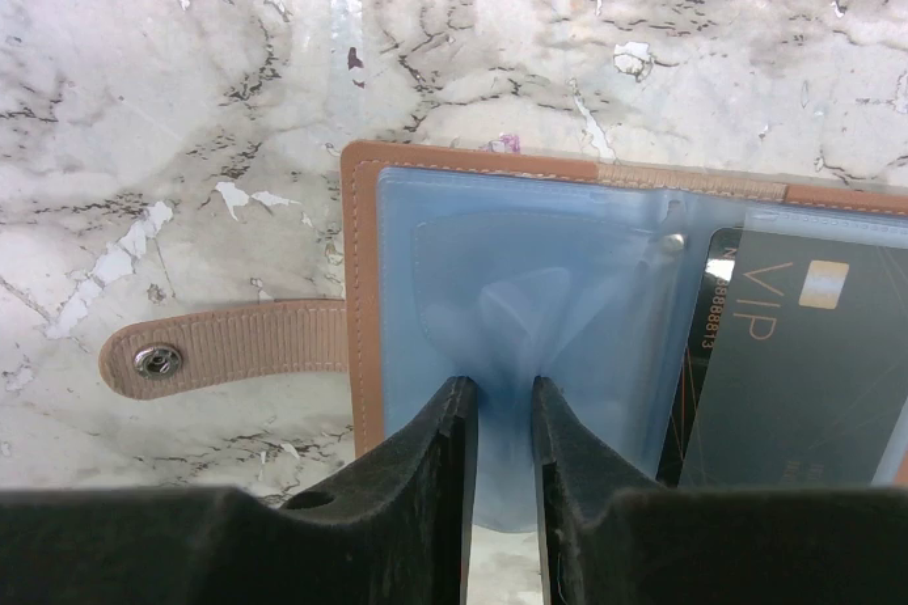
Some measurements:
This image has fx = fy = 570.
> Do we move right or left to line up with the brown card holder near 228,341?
Left.
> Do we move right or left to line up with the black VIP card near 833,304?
Right.
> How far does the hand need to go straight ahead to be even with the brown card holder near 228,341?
1.2 centimetres.
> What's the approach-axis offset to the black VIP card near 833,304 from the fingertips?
0.9 centimetres.
